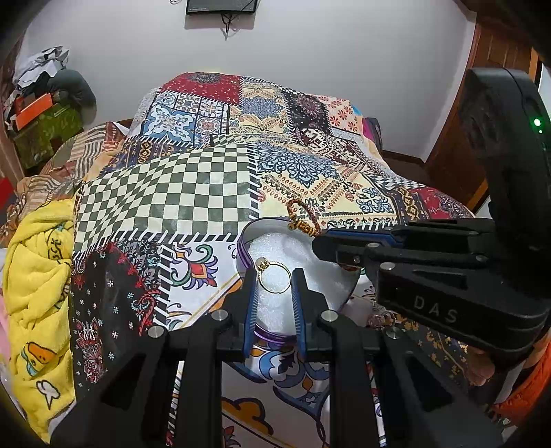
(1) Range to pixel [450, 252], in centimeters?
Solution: 10.2 cm.
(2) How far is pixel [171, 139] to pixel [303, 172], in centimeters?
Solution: 30.6 cm.
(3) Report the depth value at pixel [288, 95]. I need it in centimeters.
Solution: 61.8 cm.
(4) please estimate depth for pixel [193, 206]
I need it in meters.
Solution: 0.198 m.
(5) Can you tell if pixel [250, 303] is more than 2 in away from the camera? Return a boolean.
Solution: True
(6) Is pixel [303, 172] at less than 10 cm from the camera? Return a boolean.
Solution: False
